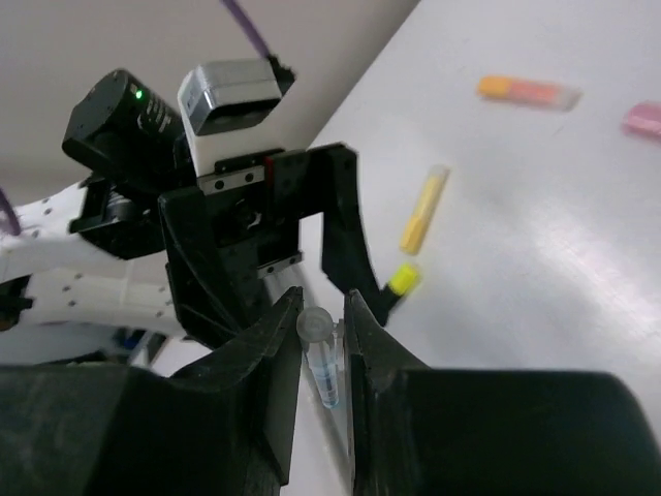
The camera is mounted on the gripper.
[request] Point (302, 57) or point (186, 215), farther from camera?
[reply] Point (302, 57).
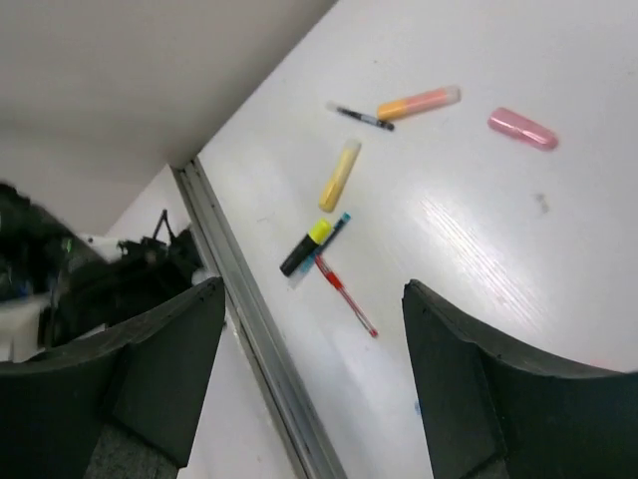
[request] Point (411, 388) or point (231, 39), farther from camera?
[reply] Point (231, 39).
